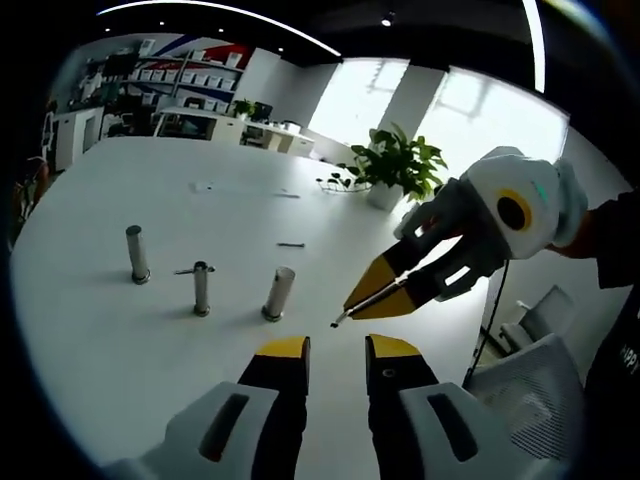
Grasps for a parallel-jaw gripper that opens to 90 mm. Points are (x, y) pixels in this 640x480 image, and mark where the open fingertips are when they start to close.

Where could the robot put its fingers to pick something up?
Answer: [[168, 287], [226, 291]]

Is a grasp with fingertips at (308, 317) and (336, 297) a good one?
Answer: No

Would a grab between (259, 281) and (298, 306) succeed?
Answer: Yes

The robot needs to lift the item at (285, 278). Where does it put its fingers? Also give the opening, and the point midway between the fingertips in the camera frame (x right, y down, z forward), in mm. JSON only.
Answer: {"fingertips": [[260, 286], [297, 300]], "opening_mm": 41, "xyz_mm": [-56, 52, 213]}

